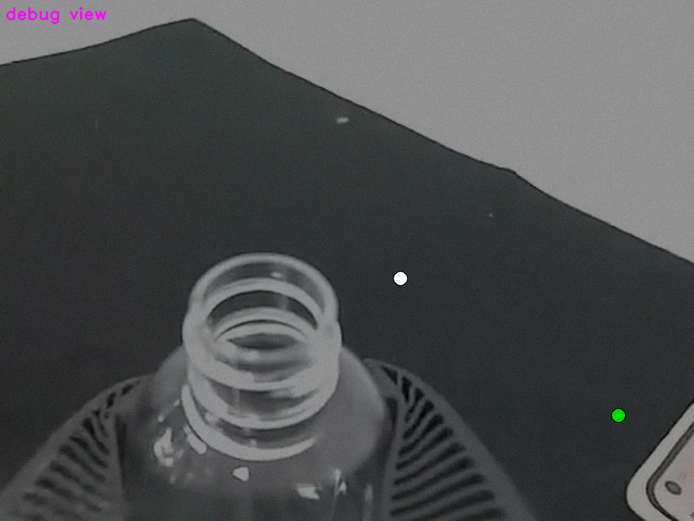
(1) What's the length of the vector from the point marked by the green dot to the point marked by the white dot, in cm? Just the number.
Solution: 11.8
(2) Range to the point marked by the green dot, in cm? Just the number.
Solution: 31.1
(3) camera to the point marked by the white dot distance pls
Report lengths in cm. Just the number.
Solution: 35.6
